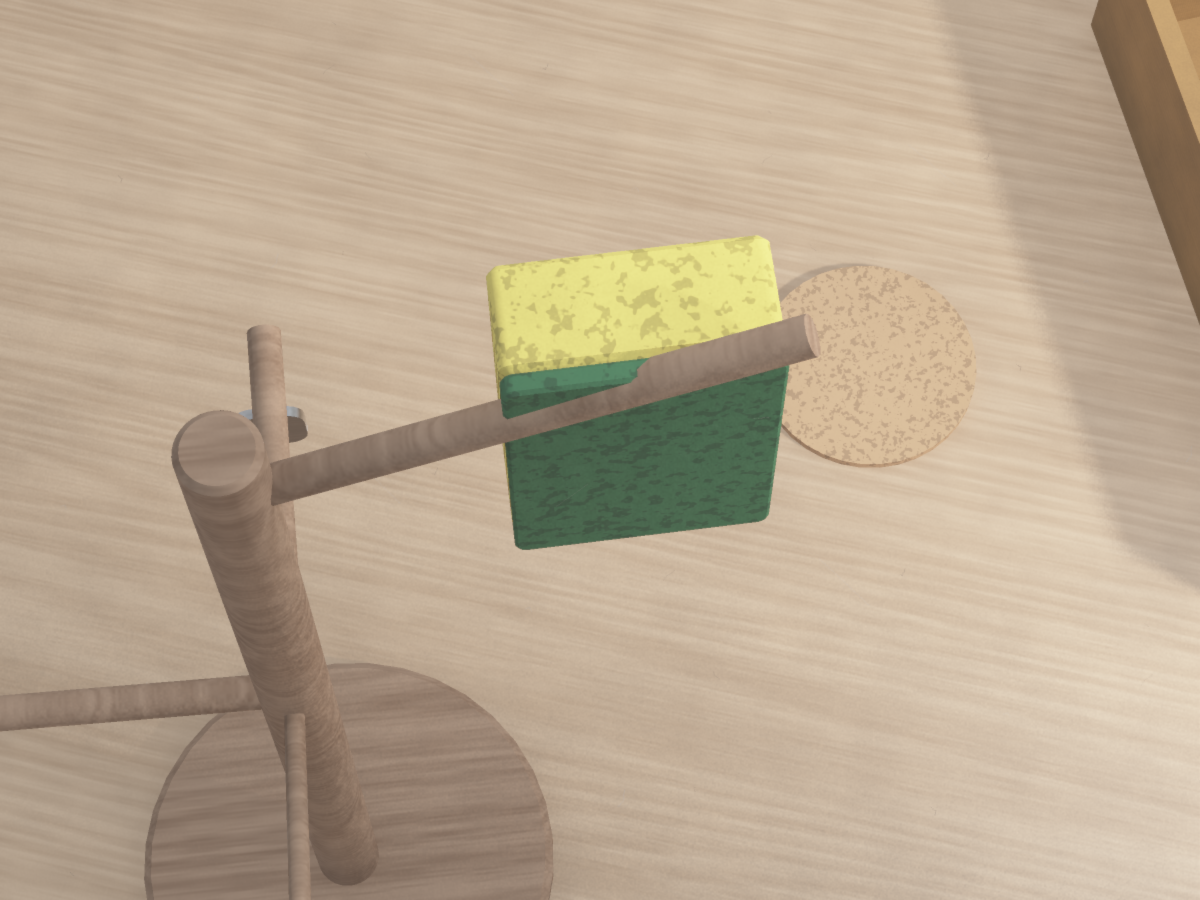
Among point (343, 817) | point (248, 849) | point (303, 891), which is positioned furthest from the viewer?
point (248, 849)

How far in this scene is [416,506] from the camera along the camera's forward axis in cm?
114.9

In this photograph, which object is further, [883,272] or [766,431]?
[883,272]

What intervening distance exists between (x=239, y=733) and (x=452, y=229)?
0.24 metres

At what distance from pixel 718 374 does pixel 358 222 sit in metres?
0.54

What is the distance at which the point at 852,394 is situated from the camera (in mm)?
1163

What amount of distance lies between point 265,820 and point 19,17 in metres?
0.39

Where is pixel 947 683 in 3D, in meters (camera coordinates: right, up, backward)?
(0.138, -0.092, -1.120)

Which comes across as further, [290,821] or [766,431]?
[290,821]

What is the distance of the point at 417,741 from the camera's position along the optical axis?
1.10 m

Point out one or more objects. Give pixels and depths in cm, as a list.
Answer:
- sponge (603,347): 69.1 cm

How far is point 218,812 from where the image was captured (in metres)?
1.09

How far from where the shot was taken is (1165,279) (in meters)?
1.19

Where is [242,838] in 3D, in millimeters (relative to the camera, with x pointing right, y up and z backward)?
(-137, -149, -1082)

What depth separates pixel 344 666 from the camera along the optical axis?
3.639 ft

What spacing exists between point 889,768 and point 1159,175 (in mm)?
281

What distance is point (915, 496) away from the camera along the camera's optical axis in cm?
115.1

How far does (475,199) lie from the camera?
3.943 ft
